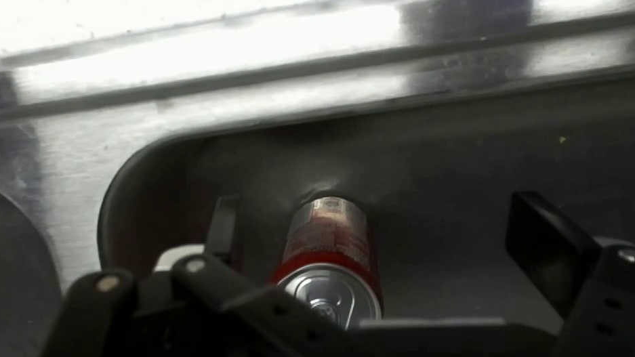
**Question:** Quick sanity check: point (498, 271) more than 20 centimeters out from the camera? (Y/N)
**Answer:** Y.

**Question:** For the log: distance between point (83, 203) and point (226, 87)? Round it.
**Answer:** 8 centimeters.

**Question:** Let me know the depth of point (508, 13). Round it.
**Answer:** 18 centimeters.

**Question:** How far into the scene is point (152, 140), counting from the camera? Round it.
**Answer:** 20 centimeters.

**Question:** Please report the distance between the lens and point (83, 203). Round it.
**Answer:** 21 centimeters.

